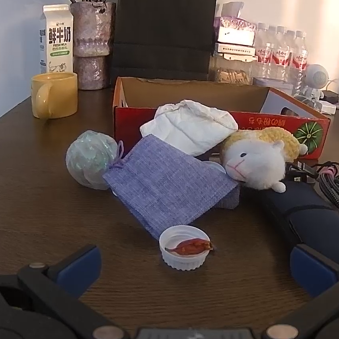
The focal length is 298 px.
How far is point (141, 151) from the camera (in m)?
0.288
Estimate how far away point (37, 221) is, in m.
0.261
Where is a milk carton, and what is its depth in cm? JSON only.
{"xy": [55, 39], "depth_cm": 61.0}
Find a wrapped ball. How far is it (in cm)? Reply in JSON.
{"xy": [91, 159], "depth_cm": 29.6}
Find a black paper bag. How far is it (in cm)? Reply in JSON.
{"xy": [164, 23], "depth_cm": 68.9}
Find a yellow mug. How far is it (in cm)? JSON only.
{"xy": [54, 93], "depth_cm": 49.0}
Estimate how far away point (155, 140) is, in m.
0.296
